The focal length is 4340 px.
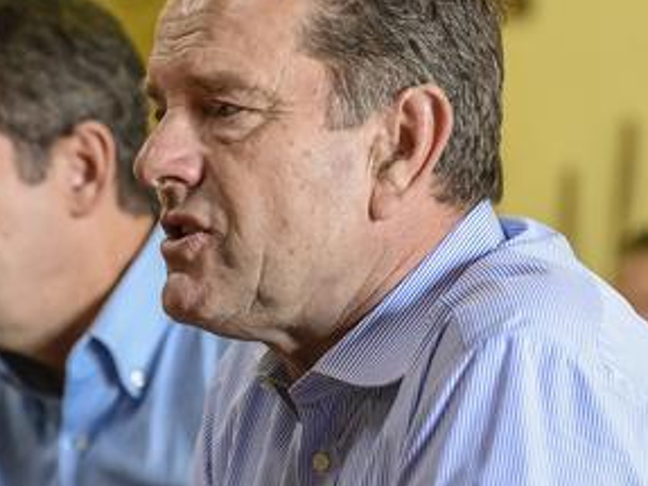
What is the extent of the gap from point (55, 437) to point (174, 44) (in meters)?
1.41

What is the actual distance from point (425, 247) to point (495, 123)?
0.36 feet

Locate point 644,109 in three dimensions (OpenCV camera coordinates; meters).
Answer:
(0.77, -0.32, 10.45)

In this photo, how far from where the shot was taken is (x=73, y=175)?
4.21m

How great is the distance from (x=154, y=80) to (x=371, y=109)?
177mm

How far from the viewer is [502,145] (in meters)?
2.87

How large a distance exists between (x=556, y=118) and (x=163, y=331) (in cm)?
719

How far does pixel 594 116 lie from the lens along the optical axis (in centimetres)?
1084

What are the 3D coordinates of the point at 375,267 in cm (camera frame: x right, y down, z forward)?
(3, 2, 269)

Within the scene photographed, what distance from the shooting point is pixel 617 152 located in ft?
35.0

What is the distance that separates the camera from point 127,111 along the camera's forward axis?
14.1ft

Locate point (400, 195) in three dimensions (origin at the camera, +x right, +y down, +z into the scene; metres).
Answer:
(0.05, -0.03, 2.68)

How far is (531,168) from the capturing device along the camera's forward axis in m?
11.3

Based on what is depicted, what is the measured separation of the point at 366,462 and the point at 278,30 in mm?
291

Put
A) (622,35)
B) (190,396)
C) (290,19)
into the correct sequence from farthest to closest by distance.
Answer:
(622,35), (190,396), (290,19)

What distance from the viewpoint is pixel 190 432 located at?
154 inches

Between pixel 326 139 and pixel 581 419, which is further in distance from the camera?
pixel 326 139

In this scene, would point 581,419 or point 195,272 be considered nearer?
point 581,419

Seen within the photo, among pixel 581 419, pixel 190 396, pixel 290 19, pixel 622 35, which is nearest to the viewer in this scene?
pixel 581 419

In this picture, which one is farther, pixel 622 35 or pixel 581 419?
pixel 622 35

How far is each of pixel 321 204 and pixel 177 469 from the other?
1241 millimetres

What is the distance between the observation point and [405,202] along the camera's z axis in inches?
105

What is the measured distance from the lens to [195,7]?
2725 mm
